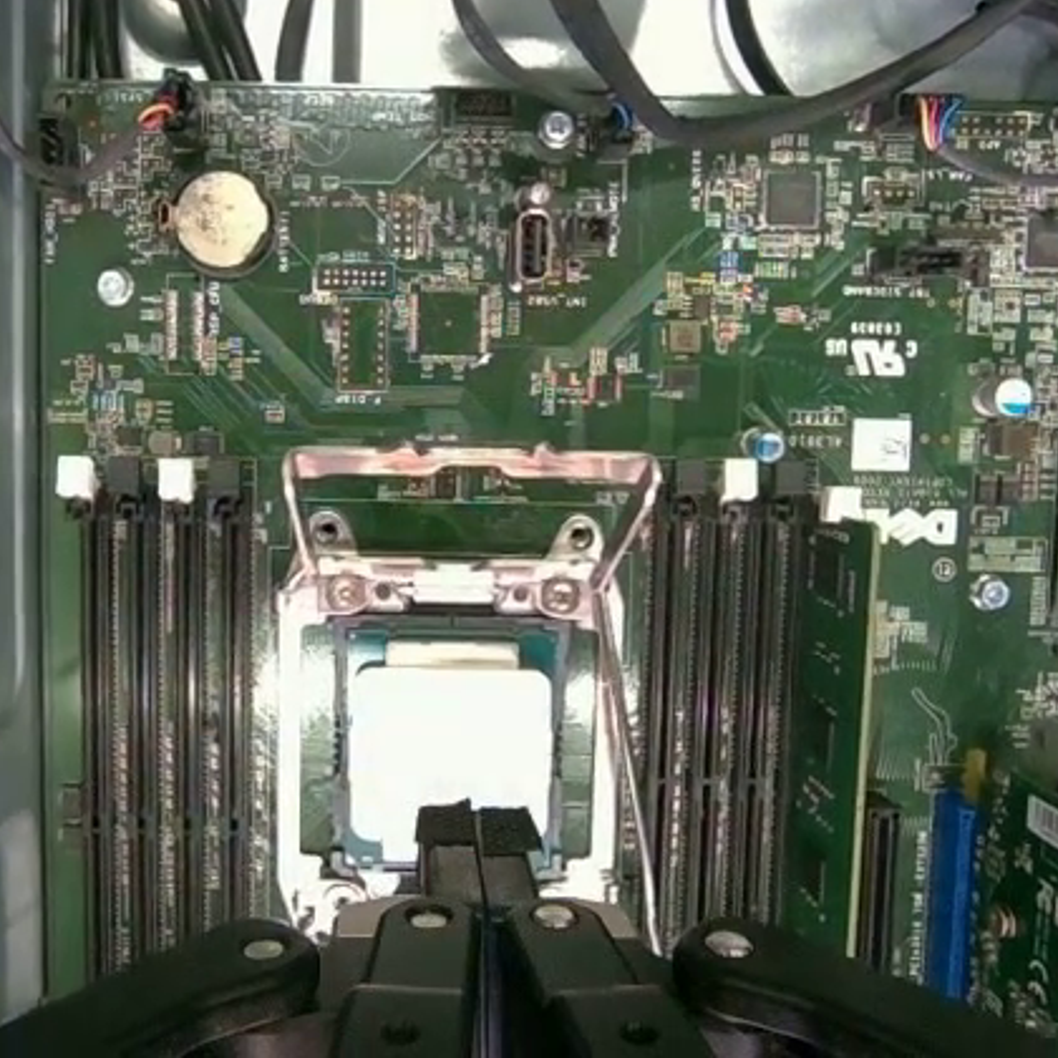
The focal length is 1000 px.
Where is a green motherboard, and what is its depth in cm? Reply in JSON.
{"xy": [855, 341], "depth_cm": 22.2}
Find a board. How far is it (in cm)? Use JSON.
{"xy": [819, 290], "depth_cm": 22.2}
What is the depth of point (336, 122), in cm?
21.8
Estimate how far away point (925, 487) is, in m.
0.225
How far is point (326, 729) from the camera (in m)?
0.225
